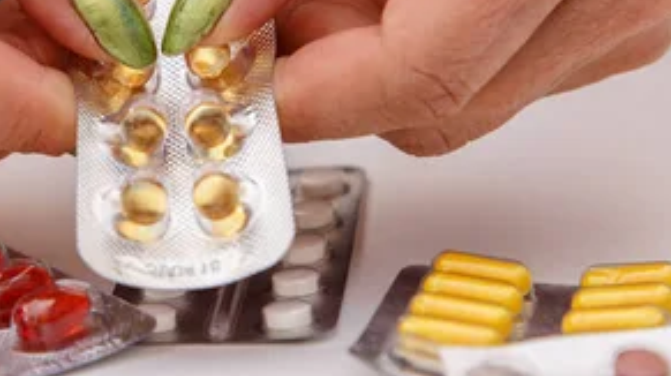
Tell me how far into the scene the blister pack of yellow tablets @ (176, 116) sits, measured from the camera. Use millimetres.
Depth: 494 mm.
how far apart the blister pack of yellow tablets @ (176, 116) and the yellow gel capsule @ (614, 319)
Use millimetres.
Around 89 mm.
Please, the length of the yellow gel capsule @ (614, 319) (millimetres)?
It measures roughly 17 mm.
